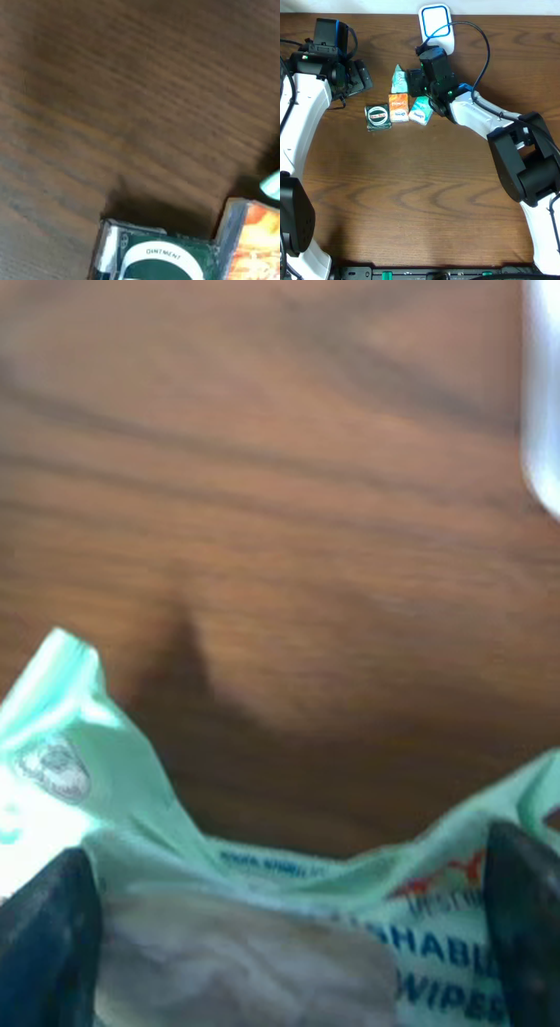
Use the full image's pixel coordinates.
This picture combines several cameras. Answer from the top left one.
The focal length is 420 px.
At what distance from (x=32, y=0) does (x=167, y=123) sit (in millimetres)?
103

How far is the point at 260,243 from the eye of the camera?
9.13 inches

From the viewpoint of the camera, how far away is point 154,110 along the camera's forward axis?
247 millimetres

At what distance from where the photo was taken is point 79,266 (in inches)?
9.25

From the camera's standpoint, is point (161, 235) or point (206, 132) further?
point (206, 132)

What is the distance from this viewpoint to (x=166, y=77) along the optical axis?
248 millimetres

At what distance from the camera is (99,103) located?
238 mm

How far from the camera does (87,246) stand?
0.236 m

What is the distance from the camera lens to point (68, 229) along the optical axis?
234mm

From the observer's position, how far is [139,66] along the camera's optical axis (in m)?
0.244

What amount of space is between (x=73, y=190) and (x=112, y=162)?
2.7cm

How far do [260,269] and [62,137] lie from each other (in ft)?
0.418

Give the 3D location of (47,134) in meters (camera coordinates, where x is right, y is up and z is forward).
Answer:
(-0.052, 0.003, 0.231)

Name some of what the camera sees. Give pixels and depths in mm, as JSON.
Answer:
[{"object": "orange packet", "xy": [279, 265], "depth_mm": 234}]

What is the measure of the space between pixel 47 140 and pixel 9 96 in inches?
1.28

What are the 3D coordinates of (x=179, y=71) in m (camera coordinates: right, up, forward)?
(0.021, 0.039, 0.250)

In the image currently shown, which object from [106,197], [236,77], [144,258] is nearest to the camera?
[144,258]

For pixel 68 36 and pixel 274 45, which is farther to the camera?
pixel 274 45
